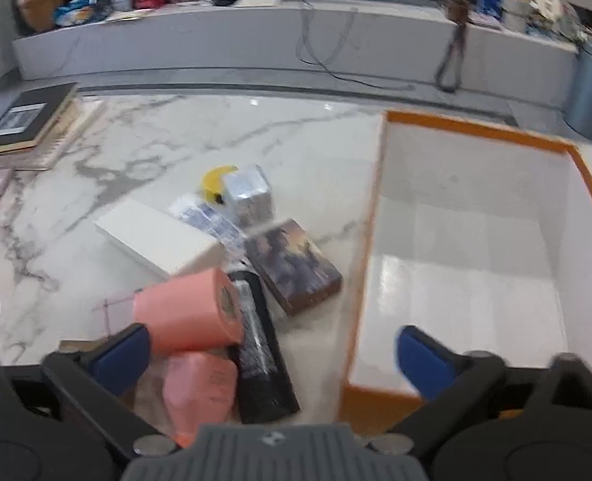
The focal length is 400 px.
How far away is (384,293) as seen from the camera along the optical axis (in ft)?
1.22

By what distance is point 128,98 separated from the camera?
27.95 inches

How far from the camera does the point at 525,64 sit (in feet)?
4.78

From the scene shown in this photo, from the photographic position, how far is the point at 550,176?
1.254 feet

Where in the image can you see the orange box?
(363, 291)

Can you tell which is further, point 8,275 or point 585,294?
point 8,275

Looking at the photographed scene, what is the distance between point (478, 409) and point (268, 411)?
0.23 meters

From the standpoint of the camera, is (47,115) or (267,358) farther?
(47,115)

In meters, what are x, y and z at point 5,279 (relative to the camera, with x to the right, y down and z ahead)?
(-0.341, 0.048, 0.388)

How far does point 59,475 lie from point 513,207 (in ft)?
1.59

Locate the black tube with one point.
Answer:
(263, 350)

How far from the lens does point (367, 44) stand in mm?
1601

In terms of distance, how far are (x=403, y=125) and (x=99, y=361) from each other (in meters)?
0.37

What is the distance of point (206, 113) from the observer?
2.092 feet

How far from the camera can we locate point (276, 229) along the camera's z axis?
0.40 m

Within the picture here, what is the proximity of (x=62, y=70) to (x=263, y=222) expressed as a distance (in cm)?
230.5

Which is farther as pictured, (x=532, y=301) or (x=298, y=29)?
(x=298, y=29)

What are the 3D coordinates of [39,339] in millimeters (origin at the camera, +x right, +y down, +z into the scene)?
(-251, 99, 334)

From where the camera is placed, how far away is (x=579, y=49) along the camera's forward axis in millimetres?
1277
